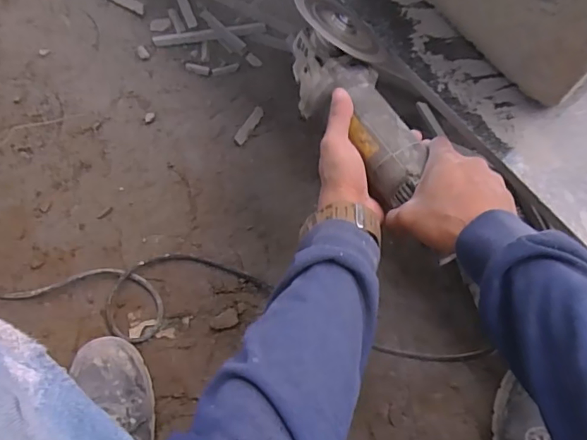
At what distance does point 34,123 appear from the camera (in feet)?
2.460

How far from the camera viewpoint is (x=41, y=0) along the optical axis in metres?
0.824

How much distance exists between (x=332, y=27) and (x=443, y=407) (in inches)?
19.15

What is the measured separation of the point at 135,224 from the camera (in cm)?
71.0

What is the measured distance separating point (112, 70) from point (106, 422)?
65.5 cm

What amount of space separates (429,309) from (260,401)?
0.449 m

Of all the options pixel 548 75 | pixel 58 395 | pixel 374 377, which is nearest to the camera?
pixel 58 395

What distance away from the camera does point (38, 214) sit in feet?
2.312

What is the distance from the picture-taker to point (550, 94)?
1.488ft

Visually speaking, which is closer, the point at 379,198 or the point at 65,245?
the point at 379,198

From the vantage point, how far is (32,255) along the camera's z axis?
0.689 m

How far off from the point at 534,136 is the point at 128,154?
549 mm

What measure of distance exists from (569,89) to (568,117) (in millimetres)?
54

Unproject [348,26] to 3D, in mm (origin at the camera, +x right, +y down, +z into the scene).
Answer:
(53, -186, 472)

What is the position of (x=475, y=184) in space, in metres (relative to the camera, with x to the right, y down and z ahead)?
(0.143, -0.028, 0.385)

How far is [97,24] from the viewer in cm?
80.7

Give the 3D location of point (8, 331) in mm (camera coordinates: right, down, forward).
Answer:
(-143, 56, 246)

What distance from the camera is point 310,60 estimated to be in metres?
0.471

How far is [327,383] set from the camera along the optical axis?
1.016ft

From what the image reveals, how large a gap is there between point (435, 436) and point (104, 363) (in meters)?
0.420

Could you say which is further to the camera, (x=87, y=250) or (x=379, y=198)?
(x=87, y=250)

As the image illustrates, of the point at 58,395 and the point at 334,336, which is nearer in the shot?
the point at 58,395

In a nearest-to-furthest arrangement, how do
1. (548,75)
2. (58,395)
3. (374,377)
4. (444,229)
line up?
1. (58,395)
2. (444,229)
3. (548,75)
4. (374,377)
